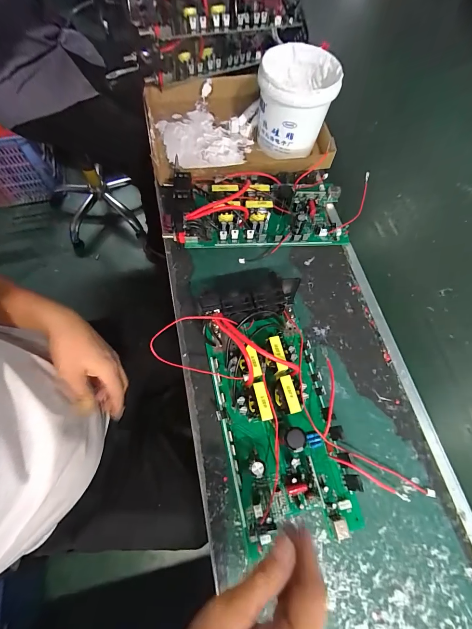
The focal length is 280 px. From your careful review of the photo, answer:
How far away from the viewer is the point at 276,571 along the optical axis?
20.1 centimetres

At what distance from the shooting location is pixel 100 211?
4.298 feet

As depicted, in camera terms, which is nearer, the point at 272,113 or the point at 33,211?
the point at 272,113

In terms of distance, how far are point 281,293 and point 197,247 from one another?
15.8 cm

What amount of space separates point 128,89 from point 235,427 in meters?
0.863

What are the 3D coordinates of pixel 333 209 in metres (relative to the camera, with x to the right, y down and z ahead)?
(0.170, -0.183, 0.492)

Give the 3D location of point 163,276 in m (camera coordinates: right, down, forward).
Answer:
(-0.308, -0.160, 1.202)

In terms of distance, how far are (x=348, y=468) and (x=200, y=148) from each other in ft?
1.761

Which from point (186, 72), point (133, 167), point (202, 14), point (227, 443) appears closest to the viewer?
point (227, 443)

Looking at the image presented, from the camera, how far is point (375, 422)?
0.348 meters

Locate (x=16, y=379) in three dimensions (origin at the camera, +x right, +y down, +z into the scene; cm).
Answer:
(-23.5, 7.0, 30.3)

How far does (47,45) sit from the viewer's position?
2.293 feet

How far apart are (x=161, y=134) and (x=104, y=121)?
538 millimetres

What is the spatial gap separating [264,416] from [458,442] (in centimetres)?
66.9

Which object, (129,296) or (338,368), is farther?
(129,296)

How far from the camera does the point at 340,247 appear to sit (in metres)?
0.446

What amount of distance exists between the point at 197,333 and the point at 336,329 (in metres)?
0.192

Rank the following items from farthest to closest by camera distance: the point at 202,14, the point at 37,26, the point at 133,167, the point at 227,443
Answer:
the point at 133,167 > the point at 37,26 > the point at 202,14 > the point at 227,443

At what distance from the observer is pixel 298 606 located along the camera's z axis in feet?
0.616

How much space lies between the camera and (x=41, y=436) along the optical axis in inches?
11.96

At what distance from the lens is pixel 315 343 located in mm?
386

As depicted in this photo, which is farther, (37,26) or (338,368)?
(37,26)

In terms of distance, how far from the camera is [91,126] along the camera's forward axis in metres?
0.924
